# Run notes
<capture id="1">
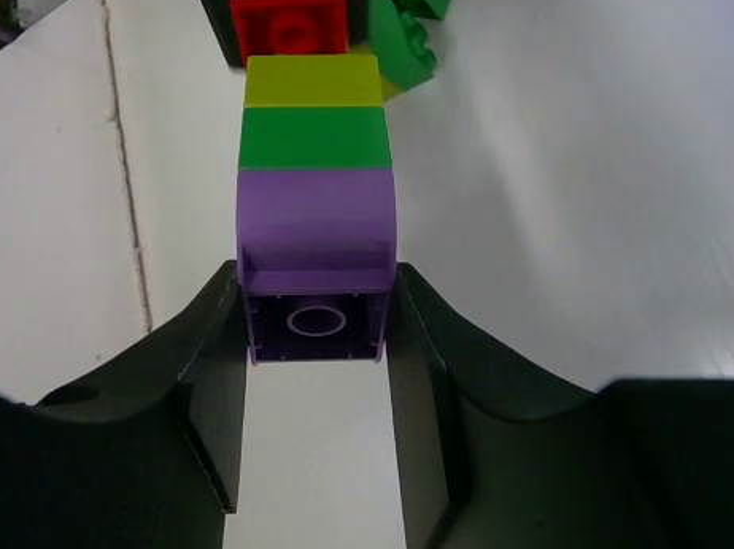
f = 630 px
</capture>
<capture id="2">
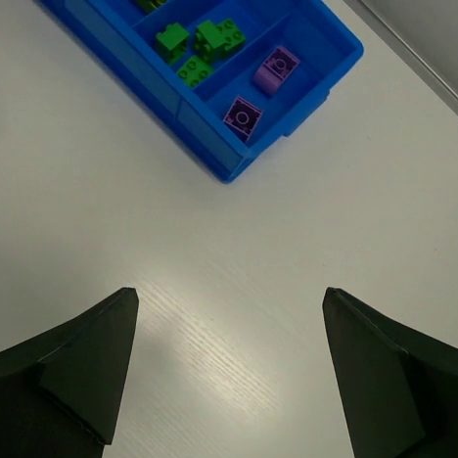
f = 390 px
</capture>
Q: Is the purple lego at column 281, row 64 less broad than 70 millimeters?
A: yes
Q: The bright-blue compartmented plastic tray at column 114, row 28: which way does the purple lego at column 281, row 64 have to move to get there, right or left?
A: left
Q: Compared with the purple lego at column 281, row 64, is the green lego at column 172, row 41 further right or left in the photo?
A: left
